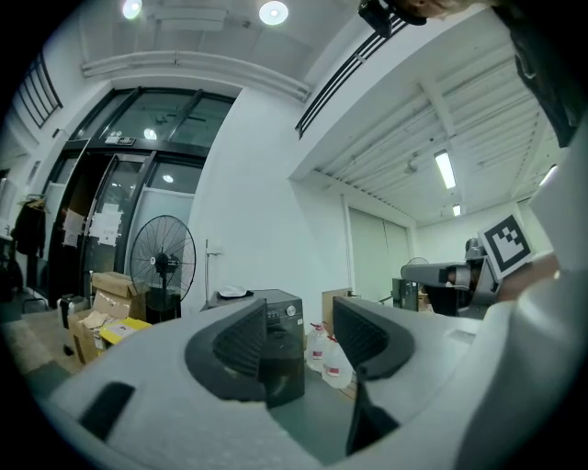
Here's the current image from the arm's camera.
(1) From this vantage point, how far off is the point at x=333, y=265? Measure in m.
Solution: 2.01
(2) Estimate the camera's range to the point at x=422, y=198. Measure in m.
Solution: 2.76
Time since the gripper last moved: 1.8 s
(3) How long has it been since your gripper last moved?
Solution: My gripper last moved 1.8 seconds ago.
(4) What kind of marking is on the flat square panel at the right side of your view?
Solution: A black and white fiducial marker pattern
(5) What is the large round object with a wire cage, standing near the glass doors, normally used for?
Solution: Blowing air to cool people
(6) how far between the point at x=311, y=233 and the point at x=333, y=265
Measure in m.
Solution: 0.59
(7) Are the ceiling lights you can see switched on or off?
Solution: Switched on
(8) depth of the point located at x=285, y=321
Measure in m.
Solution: 0.78
